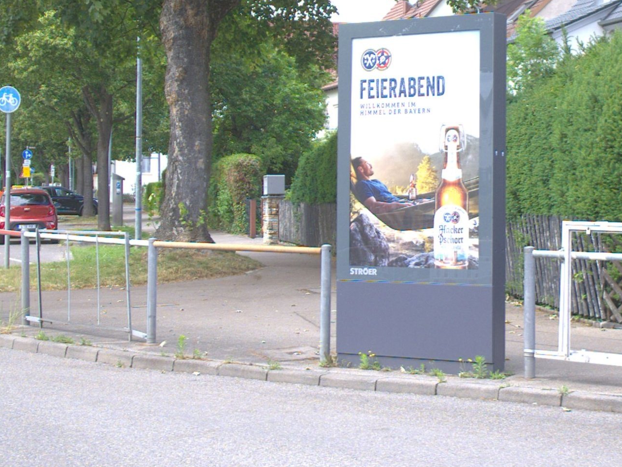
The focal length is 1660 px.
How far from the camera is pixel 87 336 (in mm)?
15087

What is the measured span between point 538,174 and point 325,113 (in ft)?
113

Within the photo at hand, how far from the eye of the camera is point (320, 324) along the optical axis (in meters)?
15.6

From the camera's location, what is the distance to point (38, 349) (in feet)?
49.0

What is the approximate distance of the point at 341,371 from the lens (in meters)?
12.5

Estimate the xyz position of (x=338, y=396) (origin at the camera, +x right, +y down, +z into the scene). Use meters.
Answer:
(0.19, 1.13, 11.69)

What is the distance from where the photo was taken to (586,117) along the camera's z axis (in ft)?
50.1

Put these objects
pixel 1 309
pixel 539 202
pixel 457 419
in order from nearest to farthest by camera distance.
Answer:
1. pixel 457 419
2. pixel 539 202
3. pixel 1 309

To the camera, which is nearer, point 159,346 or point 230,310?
point 159,346

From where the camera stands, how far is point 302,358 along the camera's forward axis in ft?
43.2

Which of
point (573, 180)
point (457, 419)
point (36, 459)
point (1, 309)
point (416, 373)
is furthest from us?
point (1, 309)

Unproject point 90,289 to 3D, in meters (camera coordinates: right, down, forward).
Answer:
(-2.94, 0.74, 22.26)

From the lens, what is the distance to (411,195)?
12283 millimetres

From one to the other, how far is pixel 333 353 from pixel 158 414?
228 centimetres

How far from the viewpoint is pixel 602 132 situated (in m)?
14.8

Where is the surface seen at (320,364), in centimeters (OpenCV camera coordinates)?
(7, 100, 1279)

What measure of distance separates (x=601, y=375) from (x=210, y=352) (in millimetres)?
3245

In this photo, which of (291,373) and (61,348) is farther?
(61,348)

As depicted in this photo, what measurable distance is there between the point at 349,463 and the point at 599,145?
669 centimetres

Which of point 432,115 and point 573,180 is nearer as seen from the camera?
point 432,115

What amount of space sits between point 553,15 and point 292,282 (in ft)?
153

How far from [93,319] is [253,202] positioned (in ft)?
89.9

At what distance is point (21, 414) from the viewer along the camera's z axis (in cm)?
1110
